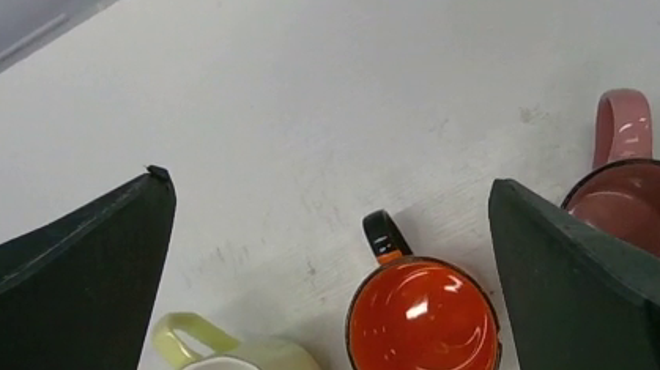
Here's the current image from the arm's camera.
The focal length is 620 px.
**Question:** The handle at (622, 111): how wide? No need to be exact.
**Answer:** 30 millimeters

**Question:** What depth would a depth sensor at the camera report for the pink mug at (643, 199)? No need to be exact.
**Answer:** 326 millimeters

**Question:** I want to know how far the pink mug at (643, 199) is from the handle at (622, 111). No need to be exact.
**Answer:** 48 millimeters

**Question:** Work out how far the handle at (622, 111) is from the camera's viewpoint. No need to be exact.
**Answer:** 322 millimeters

